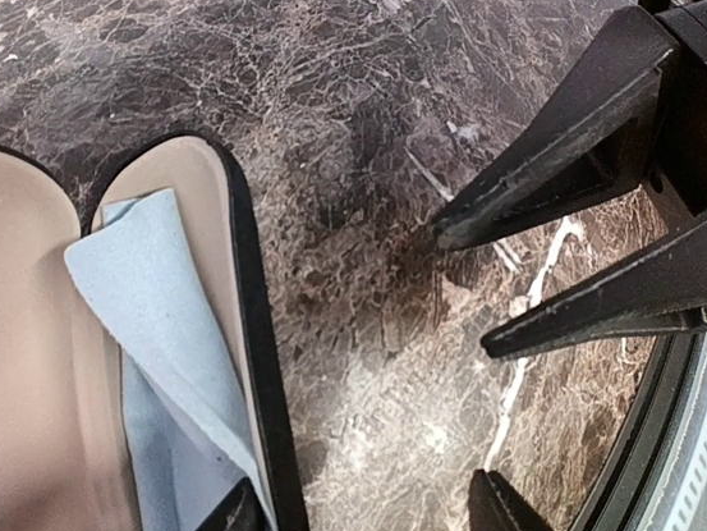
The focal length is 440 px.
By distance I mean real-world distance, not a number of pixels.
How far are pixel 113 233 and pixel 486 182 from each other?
0.095 metres

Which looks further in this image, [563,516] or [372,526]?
[563,516]

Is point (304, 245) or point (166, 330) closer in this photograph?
point (166, 330)

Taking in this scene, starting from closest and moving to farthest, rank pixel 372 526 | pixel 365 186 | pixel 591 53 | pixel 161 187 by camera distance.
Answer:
pixel 591 53, pixel 161 187, pixel 372 526, pixel 365 186

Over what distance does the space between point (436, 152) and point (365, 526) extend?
0.498 ft

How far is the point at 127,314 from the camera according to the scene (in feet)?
0.318

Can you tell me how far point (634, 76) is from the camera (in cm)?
7.8

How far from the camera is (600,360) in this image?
196 mm

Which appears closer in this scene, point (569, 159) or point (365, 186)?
point (569, 159)

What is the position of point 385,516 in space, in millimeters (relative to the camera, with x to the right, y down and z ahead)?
(11, 89, 138)

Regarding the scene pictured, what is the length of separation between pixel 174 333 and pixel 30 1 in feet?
0.536

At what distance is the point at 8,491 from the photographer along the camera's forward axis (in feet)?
0.289

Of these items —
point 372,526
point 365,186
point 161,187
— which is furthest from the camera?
point 365,186

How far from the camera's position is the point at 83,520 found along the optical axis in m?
0.096

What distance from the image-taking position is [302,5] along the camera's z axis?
0.584ft

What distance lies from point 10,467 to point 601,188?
197 millimetres

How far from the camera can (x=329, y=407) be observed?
14.1 centimetres

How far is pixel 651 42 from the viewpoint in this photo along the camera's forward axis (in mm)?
75

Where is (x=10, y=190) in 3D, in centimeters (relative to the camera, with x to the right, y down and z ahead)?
(-10.8, -2.3, 10.7)

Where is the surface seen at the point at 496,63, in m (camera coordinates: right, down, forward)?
(0.080, -0.113, 0.219)

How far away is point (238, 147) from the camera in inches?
5.94

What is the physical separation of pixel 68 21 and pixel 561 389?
0.882ft

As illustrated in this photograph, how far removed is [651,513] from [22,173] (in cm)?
33.7
